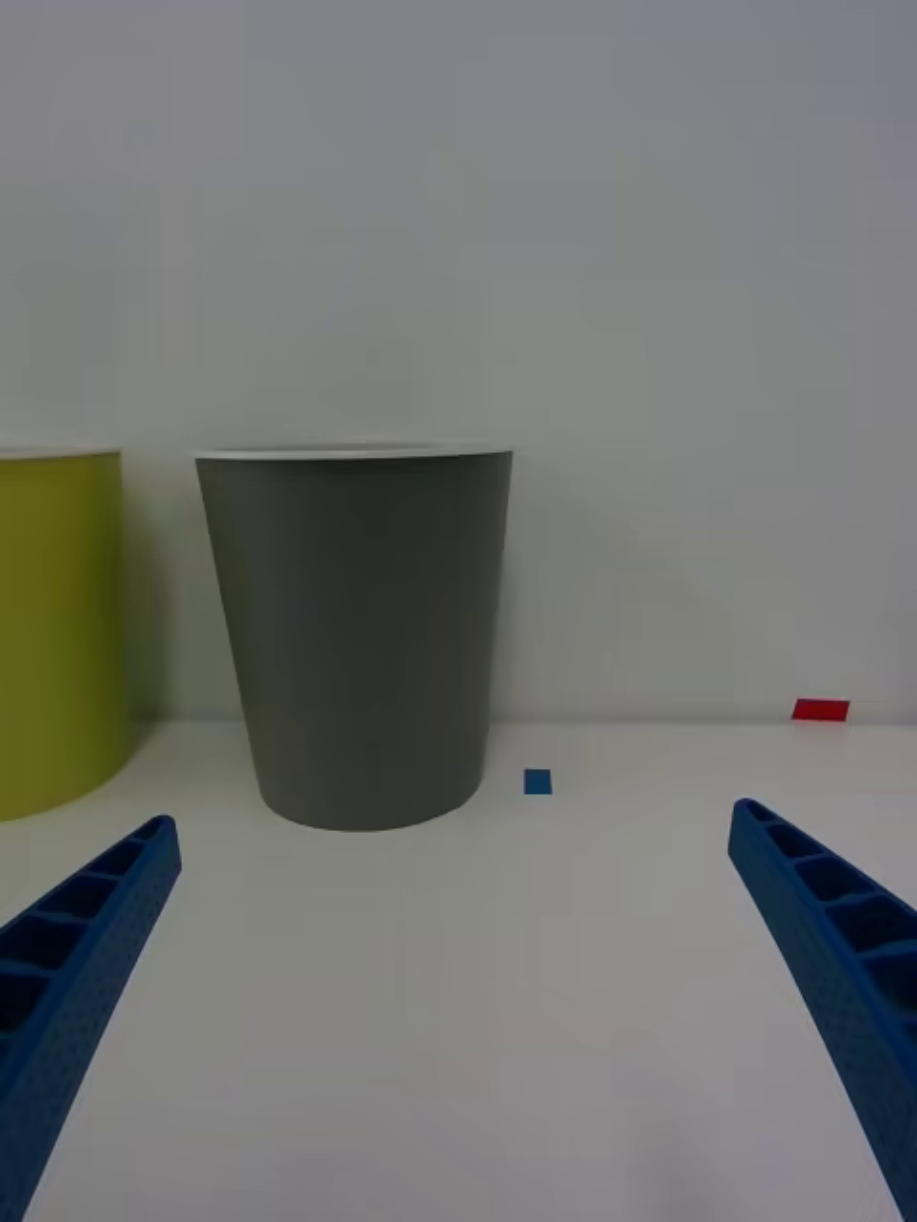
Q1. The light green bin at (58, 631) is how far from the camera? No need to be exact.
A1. It's 46 cm away.

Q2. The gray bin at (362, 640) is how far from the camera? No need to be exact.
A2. It's 42 cm away.

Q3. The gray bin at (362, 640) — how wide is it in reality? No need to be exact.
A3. Best guess: 16 cm.

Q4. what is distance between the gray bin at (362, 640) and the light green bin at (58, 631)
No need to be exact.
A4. Somewhere around 20 cm.

